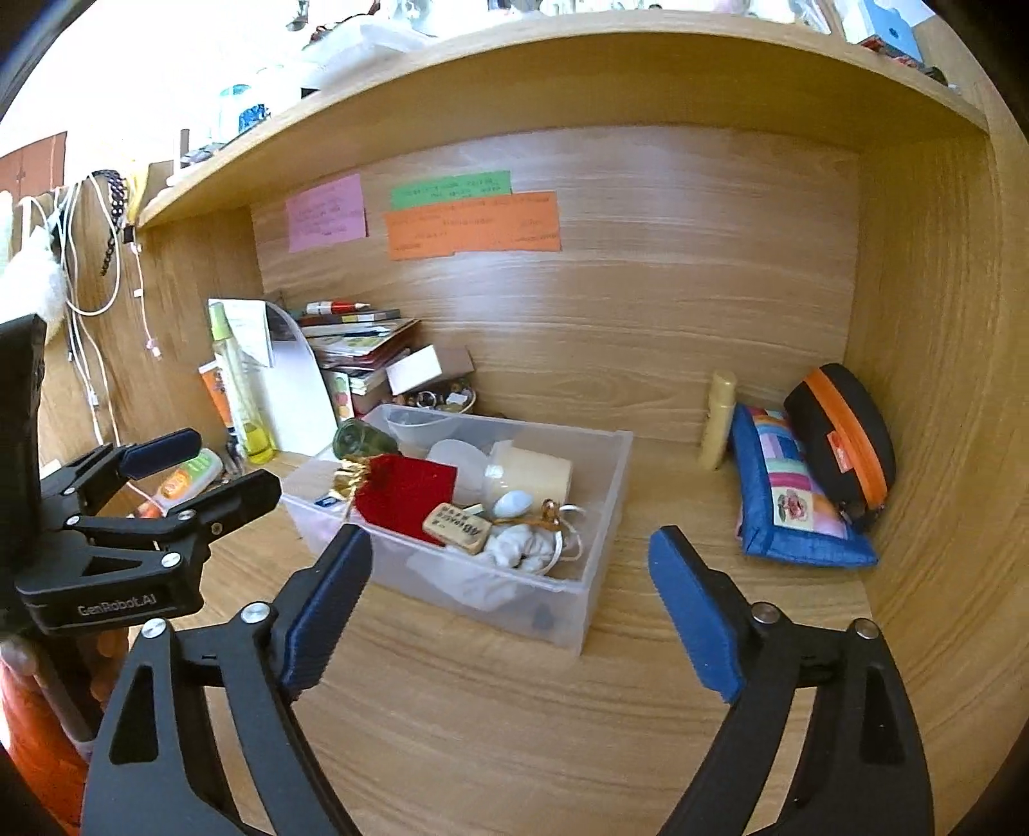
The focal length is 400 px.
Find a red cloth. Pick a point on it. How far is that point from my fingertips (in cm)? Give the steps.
Where the fingertips would meet: at (511, 536), depth ≈ 12.9 cm
Red cloth: at (402, 492), depth ≈ 27.8 cm
Forward = object depth - fingertip depth = 27.8 - 12.9 = 14.9 cm
Right of the fingertips ≈ -7.7 cm
Down from the fingertips ≈ 1.1 cm
Straight-line distance = sqrt(forward^2 + right^2 + down^2) = sqrt(14.9^2 + (-7.7)^2 + 1.1^2) = 16.8 cm
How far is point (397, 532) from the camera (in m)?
0.249
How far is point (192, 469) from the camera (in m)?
0.396
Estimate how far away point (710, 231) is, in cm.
31.0
